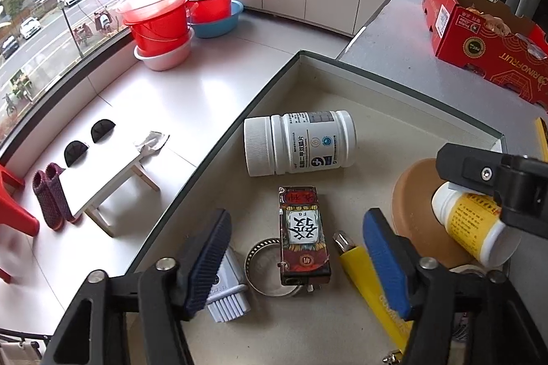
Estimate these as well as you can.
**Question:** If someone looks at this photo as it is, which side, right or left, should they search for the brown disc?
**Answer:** right

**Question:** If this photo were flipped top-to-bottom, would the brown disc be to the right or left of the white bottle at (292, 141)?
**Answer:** right

